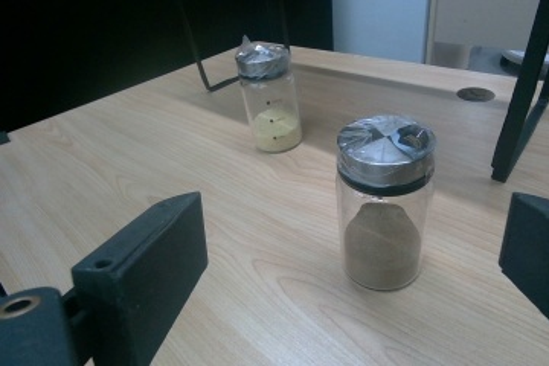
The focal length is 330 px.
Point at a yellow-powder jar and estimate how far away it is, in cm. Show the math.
Location: (269, 95)
Opposite edges: (260, 42), (279, 152)
Apparent size = √((279 - 260)² + (152 - 42)²) = 112 px
Physical size ≈ 13.0 cm
Depth = focal length · physical size / apparent size = 330 · 13.0 / 112 = 38.3 cm
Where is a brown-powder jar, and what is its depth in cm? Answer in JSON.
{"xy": [386, 202], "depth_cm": 19.8}
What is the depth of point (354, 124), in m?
0.221
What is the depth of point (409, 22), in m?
1.699
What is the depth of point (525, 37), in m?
1.423
